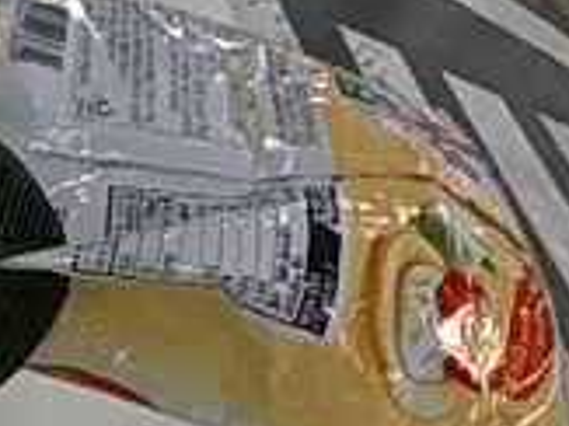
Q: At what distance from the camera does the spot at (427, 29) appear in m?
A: 3.74
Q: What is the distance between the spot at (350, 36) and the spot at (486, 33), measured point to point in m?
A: 1.73
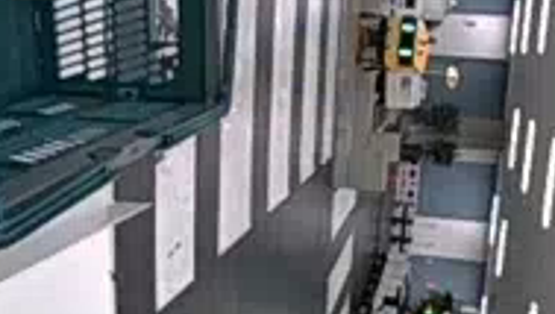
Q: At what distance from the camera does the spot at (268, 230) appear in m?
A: 4.32
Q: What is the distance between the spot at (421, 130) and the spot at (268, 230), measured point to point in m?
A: 7.87
